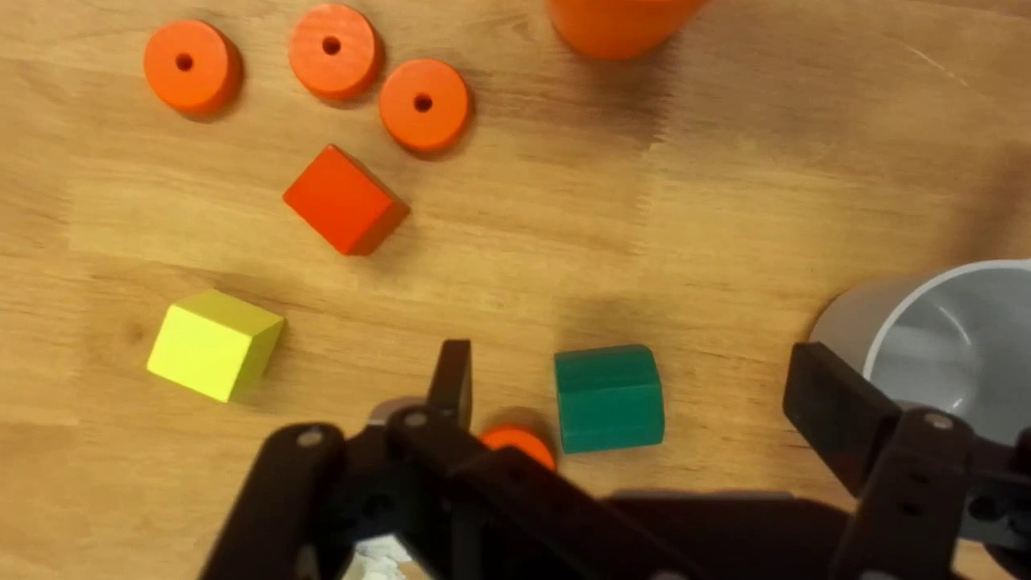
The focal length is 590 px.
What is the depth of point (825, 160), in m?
0.248
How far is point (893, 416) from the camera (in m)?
0.122
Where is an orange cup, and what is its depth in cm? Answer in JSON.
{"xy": [620, 24], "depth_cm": 19.0}
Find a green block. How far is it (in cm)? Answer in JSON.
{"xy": [609, 399], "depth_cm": 21.6}
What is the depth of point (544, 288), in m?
0.251
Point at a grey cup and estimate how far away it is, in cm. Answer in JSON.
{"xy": [925, 347], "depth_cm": 24.7}
